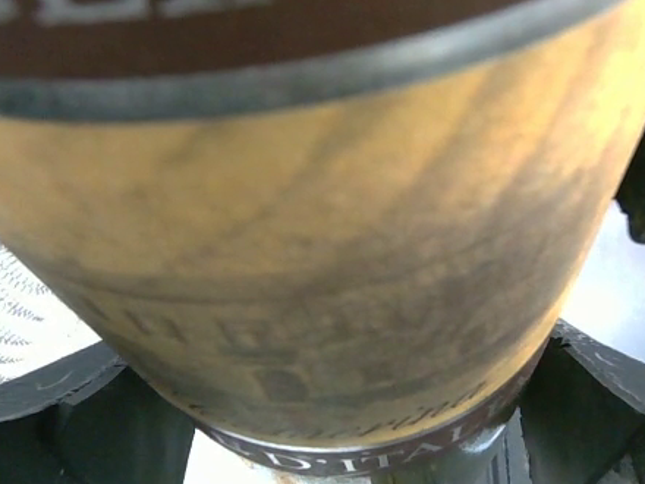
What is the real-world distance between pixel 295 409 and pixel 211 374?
13 millimetres

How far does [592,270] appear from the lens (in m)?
0.621

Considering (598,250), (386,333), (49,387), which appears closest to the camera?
(386,333)

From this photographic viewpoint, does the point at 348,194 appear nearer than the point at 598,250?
Yes

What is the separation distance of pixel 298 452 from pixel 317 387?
25 mm

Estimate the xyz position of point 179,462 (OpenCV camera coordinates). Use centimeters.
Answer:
(-3.0, 4.7, 12.4)

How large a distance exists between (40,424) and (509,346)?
6.0 cm

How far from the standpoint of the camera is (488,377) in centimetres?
8.0

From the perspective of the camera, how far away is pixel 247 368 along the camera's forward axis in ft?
0.215

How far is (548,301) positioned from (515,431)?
0.488m

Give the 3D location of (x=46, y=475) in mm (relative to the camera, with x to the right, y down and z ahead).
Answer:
(-34, 29, 73)

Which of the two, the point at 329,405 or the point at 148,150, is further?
the point at 329,405

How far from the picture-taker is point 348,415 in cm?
7.6

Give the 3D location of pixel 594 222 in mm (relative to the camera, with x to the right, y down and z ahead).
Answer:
(31, -2, 62)

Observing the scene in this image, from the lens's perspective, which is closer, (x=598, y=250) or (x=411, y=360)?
(x=411, y=360)

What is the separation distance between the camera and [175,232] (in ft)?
0.155

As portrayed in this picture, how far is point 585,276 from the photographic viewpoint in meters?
0.615

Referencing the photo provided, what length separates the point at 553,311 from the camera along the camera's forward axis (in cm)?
7.8

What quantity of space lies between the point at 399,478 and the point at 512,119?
7.8 centimetres

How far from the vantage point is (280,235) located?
0.047 m

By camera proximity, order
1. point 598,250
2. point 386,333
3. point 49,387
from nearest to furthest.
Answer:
point 386,333
point 49,387
point 598,250

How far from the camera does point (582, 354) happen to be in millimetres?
97
